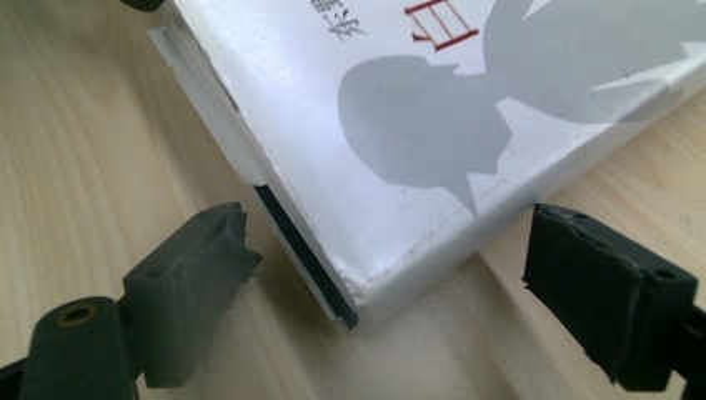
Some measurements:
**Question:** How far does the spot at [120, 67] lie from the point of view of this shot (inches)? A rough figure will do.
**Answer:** Roughly 6 inches.

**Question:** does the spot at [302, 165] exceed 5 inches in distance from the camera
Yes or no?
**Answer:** No.

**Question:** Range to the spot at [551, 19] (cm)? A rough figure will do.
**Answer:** Roughly 10 centimetres.

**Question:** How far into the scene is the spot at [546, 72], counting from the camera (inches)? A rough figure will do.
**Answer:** Roughly 4 inches.

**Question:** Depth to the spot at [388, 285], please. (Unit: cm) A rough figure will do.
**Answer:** Roughly 7 centimetres.

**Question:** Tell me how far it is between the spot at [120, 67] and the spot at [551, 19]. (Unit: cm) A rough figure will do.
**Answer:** Roughly 16 centimetres.

